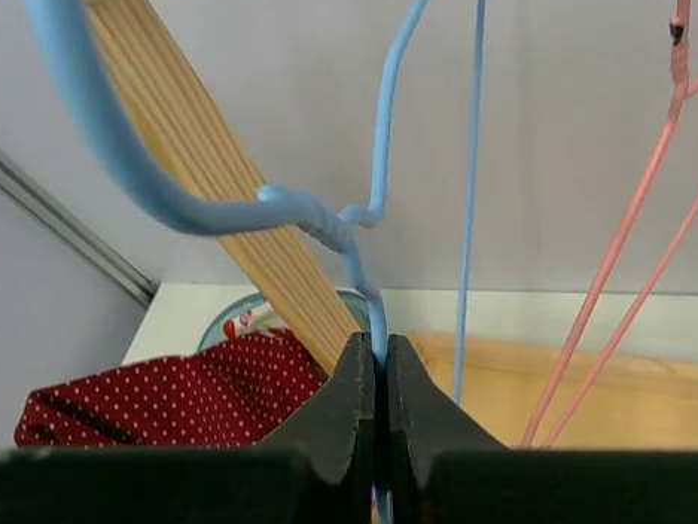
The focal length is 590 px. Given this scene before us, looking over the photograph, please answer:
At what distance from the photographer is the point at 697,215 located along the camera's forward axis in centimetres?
53.2

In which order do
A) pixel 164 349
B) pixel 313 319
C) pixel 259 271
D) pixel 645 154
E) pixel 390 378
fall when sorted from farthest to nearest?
1. pixel 164 349
2. pixel 645 154
3. pixel 313 319
4. pixel 259 271
5. pixel 390 378

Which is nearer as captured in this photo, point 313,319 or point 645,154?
point 313,319

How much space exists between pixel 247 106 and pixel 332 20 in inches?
5.54

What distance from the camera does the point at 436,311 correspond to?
0.747 metres

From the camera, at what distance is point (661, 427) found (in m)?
0.561

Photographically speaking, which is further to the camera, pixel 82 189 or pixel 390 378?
pixel 82 189

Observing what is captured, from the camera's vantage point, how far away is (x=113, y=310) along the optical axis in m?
0.940

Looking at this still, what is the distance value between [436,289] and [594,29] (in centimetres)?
41.7

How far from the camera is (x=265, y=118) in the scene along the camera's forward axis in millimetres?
575

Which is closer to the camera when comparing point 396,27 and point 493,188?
point 396,27

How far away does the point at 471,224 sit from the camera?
24.03 inches

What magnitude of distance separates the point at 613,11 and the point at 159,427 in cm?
50.4

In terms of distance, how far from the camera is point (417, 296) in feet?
2.534

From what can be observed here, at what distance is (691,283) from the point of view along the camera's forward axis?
0.621 meters

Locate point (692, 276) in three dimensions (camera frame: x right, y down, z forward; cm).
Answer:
(37.5, 1.5, 60.8)

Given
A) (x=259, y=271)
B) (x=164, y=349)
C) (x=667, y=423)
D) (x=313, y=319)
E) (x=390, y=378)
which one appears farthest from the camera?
(x=164, y=349)

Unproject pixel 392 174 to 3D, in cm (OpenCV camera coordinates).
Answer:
(4.5, -8.8, 59.5)

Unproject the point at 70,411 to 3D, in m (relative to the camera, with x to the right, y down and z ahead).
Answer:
(-0.243, 0.131, 0.522)

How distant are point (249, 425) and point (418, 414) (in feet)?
1.433

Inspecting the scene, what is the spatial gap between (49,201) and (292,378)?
479mm

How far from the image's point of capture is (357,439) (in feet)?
0.272

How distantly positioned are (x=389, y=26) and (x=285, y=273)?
21.2 centimetres
